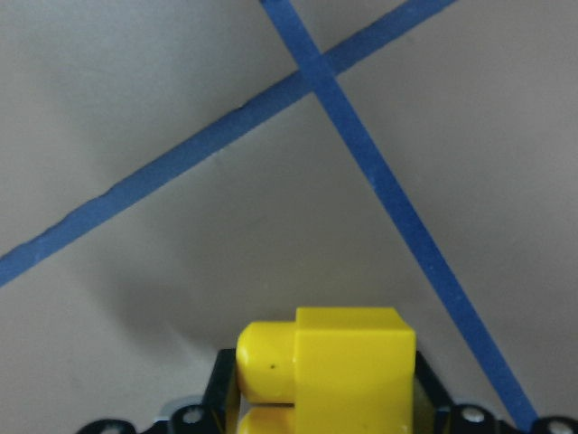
Point (x=309, y=412) has a depth from the camera of 132 millimetres.
Between point (x=252, y=343) and point (x=545, y=25), the distance is 168 millimetres.
The camera's distance to point (x=24, y=266) comes out to 164 millimetres.
Point (x=545, y=25) sits 168 millimetres from the camera.
The Euclidean distance from point (x=340, y=62) to point (x=496, y=127) measures 68 millimetres.
